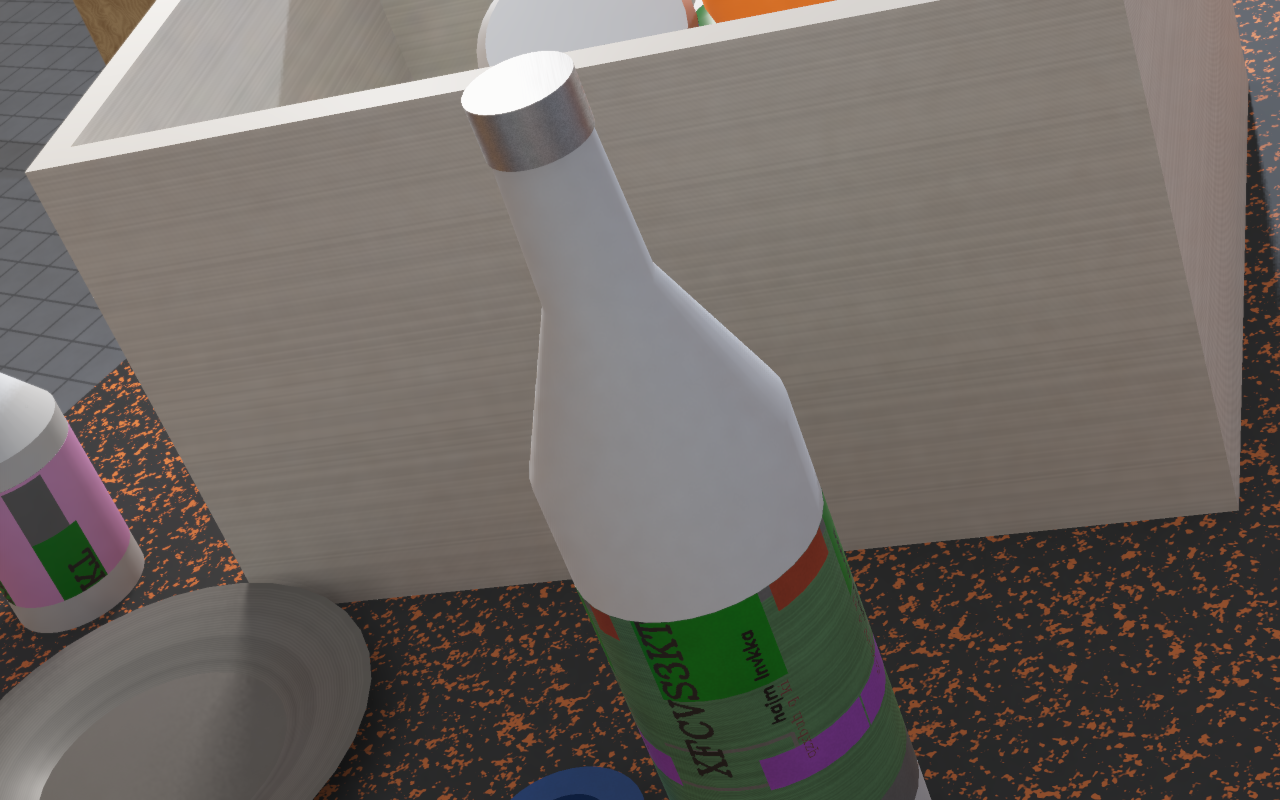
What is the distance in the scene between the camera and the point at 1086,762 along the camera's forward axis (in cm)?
75.3

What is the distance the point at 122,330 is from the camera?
887 millimetres

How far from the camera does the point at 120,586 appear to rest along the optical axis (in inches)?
39.67

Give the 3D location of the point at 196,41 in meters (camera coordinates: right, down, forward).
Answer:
(-0.181, -0.147, 0.948)

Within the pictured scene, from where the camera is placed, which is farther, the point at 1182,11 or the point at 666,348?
the point at 1182,11

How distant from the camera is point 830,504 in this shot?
86.6 centimetres

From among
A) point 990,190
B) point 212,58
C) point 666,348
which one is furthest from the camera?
point 212,58

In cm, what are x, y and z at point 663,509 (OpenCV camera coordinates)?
(0.6, 2.9, 61.5)

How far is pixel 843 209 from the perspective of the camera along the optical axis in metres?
0.783

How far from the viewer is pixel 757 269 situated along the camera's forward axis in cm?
80.6

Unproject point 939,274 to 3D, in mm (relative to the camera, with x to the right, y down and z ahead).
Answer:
(102, -43, 791)

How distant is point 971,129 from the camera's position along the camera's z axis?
753 millimetres

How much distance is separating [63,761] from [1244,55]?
61.2 centimetres

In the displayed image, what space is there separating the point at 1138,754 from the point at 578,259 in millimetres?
278

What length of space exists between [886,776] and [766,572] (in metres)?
0.095

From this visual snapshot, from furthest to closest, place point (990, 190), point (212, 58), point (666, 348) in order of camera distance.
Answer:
1. point (212, 58)
2. point (990, 190)
3. point (666, 348)

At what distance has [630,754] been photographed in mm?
826

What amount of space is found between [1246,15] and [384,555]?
19.38 inches

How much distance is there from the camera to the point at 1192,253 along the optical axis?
2.603ft

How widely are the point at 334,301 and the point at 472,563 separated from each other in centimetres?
13.1

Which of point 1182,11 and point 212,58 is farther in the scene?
point 212,58

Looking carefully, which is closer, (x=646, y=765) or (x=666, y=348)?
(x=666, y=348)

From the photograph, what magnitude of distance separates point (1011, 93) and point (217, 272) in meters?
0.304
